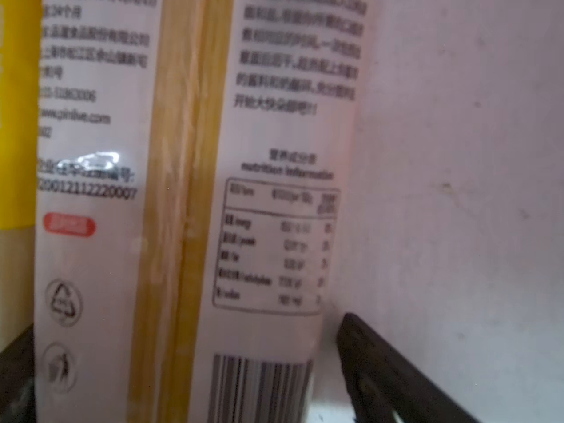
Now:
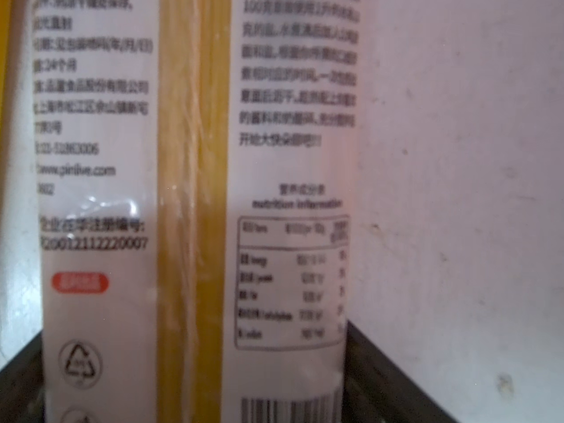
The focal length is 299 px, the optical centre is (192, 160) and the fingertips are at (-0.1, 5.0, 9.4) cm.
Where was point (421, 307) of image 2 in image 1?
[499, 268]
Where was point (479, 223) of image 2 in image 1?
out of view
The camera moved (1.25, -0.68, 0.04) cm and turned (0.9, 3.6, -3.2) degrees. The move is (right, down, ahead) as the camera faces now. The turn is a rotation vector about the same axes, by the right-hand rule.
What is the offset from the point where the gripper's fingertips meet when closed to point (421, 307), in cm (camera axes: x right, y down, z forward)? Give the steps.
Match in image 1: (499, 268)
Lens distortion: small
Without the rotation = (499, 268) rotated by (-0.9, -3.6, 3.2) degrees = (458, 282)
Parallax in x = 458 - 421 = 37 px
Pixels from centre = 458 - 192 = 266 px
Depth = (focal length * move right - pixels from centre * move ahead) / parallax = (299 * 1.25 - 266 * 0.04) / 37 = (373.75 - 10.64) / 37 = 363.11 / 37 = 9.8 cm
Right of the camera: about 7.6 cm
Down from the camera: about 4.5 cm
From the fingertips = (right, down, depth) - fingertips = (7.6, 4.5, 9.8) - (-0.1, 5.0, 9.4) = (7.7, -0.5, 0.4) cm
If I closed now, would that point be between the fingertips? no
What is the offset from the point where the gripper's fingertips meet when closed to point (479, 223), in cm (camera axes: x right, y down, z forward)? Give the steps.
Match in image 1: out of view, so can't triangulate
Estimated depth: about 9.2 cm
Right of the camera: about 8.9 cm
Down from the camera: about 1.8 cm
From the fingertips = (right, down, depth) - fingertips = (8.9, 1.8, 9.2) - (-0.1, 5.0, 9.4) = (9.0, -3.2, -0.2) cm
If I closed now, would that point be between the fingertips? no
